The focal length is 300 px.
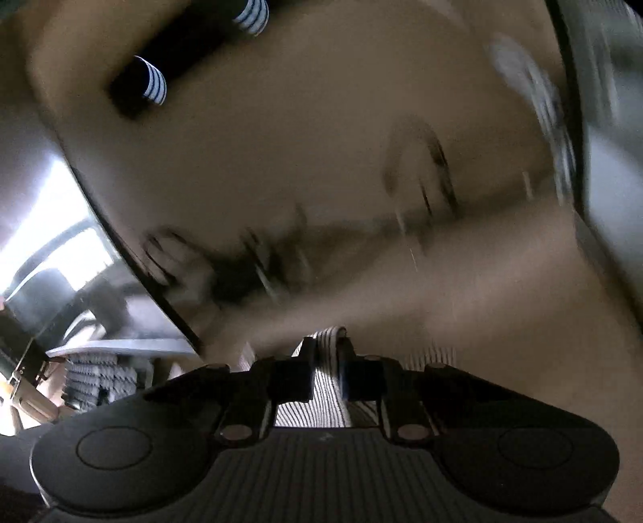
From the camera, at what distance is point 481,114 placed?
245 millimetres

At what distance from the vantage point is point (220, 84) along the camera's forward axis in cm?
27.6

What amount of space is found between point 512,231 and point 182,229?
46.8cm

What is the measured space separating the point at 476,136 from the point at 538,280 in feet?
0.51

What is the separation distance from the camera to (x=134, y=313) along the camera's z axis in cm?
24.5

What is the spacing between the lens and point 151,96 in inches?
11.50

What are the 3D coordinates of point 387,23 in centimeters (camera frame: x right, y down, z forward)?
(5.9, -22.6, 20.7)

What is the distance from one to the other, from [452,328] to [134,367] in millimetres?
397

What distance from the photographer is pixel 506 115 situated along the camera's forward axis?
0.24 meters

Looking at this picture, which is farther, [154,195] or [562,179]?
[154,195]

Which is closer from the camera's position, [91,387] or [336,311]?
[336,311]

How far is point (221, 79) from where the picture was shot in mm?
272

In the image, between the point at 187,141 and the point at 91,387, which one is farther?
the point at 91,387

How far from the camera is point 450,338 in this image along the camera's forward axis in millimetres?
244

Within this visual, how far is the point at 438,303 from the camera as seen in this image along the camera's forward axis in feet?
0.90

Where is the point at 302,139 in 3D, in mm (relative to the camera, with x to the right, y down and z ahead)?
(-23, -141, 311)

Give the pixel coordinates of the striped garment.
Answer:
(321, 394)

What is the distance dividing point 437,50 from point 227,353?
412 millimetres
